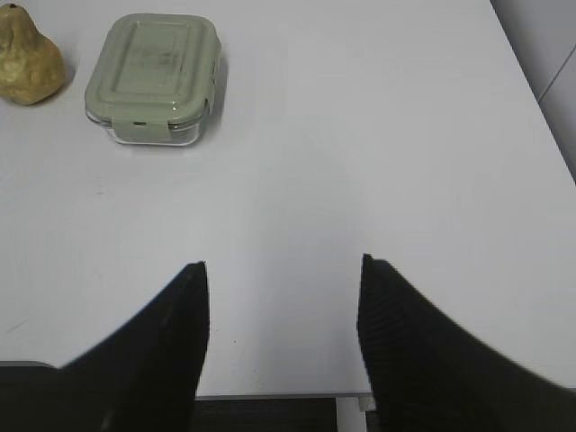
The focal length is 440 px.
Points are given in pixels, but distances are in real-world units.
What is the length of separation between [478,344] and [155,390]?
57mm

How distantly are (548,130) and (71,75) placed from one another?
1.628ft

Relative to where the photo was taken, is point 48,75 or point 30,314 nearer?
point 30,314

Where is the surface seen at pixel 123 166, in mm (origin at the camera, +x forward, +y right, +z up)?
(406, -152, 30)

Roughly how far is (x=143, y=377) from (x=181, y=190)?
337 mm

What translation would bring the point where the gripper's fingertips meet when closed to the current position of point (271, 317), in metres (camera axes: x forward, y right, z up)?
(0.213, -0.013, -0.063)

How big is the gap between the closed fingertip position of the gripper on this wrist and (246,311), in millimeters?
225

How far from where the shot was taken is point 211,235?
0.371m

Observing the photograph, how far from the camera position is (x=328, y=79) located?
48.3 cm

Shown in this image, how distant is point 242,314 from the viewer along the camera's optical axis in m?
0.334

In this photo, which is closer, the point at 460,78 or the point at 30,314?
the point at 30,314

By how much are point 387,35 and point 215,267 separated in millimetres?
352

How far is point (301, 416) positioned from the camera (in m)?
0.300

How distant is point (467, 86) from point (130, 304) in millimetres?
402

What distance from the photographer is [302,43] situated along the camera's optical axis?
1.688 feet

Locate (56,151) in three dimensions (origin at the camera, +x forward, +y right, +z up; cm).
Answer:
(41.2, -21.7, 4.5)

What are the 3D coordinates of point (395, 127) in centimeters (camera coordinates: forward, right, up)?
(44.8, 10.7, 7.3)

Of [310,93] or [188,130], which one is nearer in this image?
[188,130]

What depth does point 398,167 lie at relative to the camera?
419 mm

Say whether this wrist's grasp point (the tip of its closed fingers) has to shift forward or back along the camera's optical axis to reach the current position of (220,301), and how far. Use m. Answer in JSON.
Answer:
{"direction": "forward", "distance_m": 0.218}

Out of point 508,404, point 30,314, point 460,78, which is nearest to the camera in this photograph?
point 508,404

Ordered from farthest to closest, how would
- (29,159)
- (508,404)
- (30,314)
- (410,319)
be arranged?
(29,159) → (30,314) → (410,319) → (508,404)

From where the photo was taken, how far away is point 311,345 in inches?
12.73

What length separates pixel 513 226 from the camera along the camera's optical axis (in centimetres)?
38.7

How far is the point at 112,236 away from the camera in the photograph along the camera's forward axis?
0.366 m

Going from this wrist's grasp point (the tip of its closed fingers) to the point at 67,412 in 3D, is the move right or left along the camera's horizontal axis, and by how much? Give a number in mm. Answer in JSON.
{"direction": "left", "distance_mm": 28}

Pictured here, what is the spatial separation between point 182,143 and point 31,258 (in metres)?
0.153
